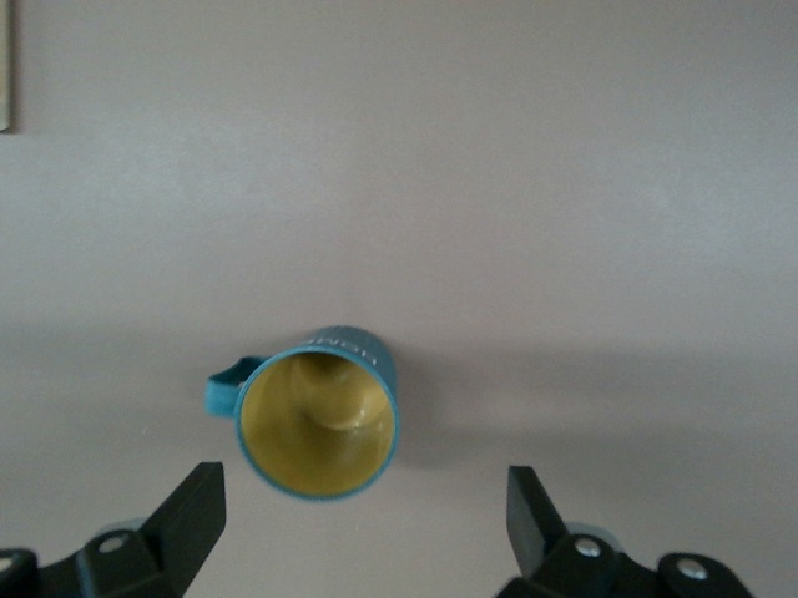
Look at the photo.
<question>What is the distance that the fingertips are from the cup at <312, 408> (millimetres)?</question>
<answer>185 millimetres</answer>
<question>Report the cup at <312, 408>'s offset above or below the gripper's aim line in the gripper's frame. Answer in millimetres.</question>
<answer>down: 36 millimetres</answer>
